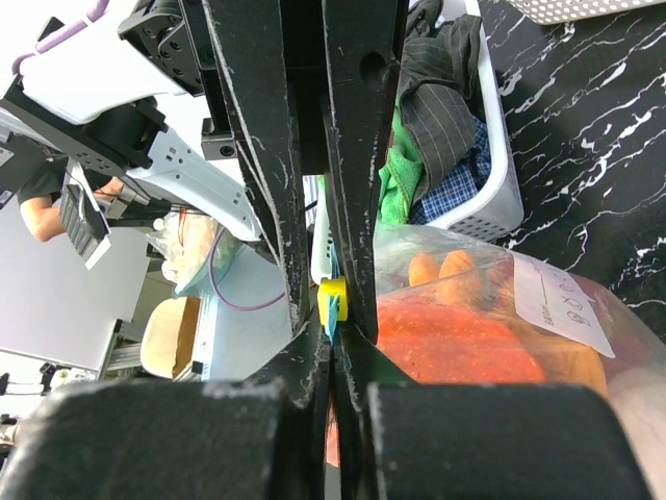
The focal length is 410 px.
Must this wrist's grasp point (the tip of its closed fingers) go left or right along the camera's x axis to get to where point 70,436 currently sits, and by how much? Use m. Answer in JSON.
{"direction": "left", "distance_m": 0.019}

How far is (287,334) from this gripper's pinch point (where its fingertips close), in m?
0.57

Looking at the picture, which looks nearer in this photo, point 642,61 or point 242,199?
point 642,61

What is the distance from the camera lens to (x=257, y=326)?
2.640 ft

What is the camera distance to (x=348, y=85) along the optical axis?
110mm

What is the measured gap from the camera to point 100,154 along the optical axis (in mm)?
392

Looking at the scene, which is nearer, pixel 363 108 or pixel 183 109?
pixel 363 108

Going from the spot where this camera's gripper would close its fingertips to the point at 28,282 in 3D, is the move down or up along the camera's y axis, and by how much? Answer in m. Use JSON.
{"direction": "down", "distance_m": 0.122}

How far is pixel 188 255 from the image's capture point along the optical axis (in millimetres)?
977

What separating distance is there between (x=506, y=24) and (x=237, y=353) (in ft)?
2.40

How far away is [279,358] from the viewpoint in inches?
3.57

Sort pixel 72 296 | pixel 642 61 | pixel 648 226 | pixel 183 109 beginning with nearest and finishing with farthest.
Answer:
pixel 648 226 → pixel 642 61 → pixel 183 109 → pixel 72 296

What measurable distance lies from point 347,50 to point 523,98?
1.497 feet

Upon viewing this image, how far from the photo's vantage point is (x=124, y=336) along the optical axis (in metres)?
2.35

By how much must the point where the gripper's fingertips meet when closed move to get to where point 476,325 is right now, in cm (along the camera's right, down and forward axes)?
(5.5, 0.8, 0.6)

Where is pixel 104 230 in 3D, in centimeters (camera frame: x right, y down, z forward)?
(-48.6, -5.0, 84.5)

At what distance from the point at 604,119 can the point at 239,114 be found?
0.41m

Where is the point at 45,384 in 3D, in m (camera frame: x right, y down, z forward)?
(-1.738, 0.776, 2.398)

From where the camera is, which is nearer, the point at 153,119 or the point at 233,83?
the point at 233,83

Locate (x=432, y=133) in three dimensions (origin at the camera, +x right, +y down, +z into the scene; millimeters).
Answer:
(82, -104, 352)

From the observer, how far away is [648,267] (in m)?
0.31

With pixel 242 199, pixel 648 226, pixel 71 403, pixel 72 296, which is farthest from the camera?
pixel 72 296

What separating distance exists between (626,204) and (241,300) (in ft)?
2.46

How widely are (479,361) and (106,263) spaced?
2.62 meters

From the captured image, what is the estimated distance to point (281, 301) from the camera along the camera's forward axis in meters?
0.76

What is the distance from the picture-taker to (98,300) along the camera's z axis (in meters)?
2.27

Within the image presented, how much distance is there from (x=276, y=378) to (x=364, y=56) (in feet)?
0.28
